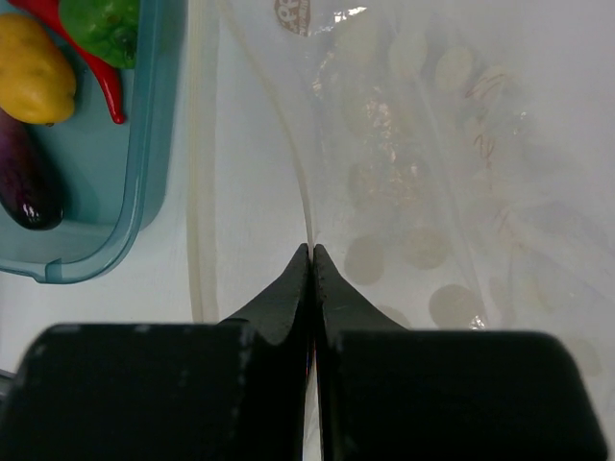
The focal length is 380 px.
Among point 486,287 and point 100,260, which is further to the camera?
point 486,287

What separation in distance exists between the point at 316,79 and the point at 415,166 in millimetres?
115

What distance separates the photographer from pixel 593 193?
300 millimetres

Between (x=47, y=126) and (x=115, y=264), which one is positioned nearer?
(x=115, y=264)

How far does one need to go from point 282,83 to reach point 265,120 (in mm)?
36

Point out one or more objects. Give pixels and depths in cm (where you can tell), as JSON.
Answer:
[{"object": "clear dotted zip-top bag", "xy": [431, 143]}, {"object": "tub", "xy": [143, 174], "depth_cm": 27.3}]

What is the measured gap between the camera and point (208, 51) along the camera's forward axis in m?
0.350

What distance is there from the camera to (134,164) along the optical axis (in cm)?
27.1

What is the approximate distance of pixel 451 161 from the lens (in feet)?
1.029

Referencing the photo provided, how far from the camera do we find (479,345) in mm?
30

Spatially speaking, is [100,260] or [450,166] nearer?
[100,260]

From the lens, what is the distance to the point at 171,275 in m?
0.364

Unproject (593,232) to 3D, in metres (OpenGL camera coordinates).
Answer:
(0.237, -0.023, -0.301)

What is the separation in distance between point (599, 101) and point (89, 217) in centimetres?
47.6

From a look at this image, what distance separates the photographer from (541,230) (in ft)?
1.007

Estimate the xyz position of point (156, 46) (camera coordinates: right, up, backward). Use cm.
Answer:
(-11.4, 11.9, -28.1)

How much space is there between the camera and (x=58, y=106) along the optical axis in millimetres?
345

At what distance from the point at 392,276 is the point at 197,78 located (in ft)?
0.838
